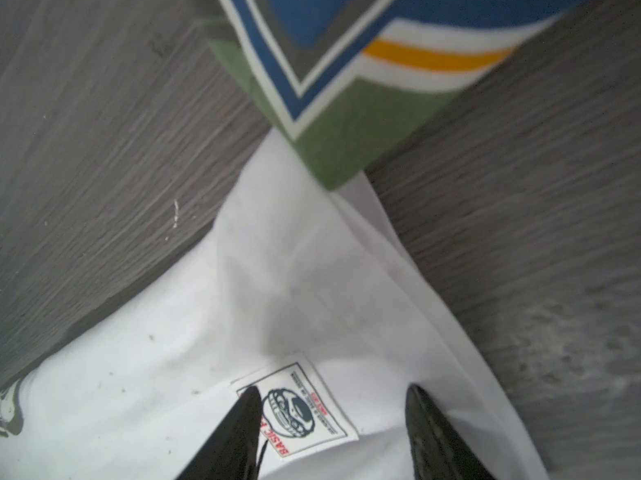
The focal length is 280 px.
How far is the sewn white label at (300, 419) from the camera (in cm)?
10.7
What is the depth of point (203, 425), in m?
0.126
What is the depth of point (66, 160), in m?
0.139
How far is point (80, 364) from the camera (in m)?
0.153
